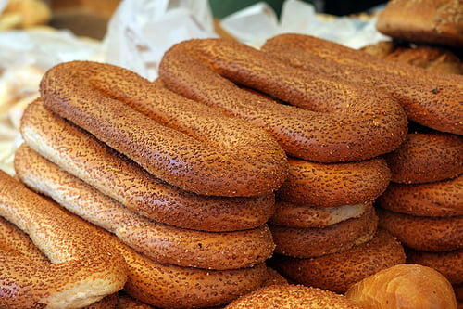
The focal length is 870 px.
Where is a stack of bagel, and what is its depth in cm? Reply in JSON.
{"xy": [135, 175], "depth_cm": 88.2}
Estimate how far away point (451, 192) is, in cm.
99.1
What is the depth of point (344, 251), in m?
0.971
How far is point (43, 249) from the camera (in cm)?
87.2
